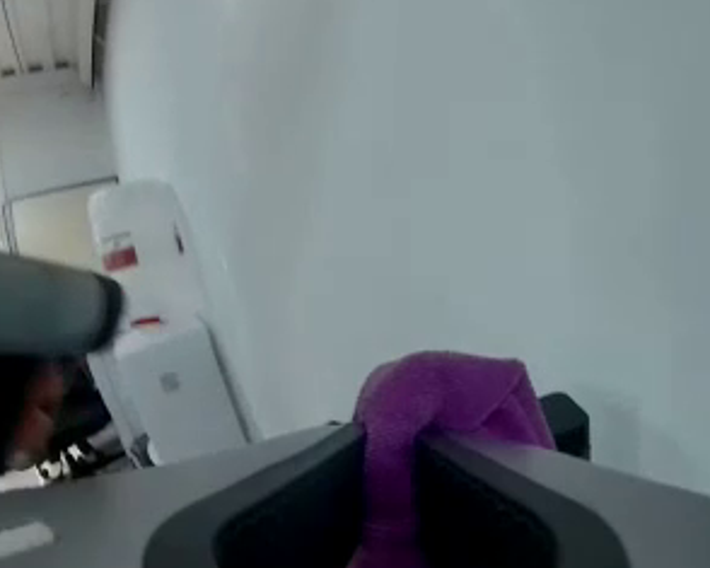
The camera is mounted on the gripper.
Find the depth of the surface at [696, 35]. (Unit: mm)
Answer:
112 mm.
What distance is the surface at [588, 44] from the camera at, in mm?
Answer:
160 mm.
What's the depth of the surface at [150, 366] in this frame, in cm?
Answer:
102.7 cm.
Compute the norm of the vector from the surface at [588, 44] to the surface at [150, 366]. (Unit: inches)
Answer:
47.3 in.
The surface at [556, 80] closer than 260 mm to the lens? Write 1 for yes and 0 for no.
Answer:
1
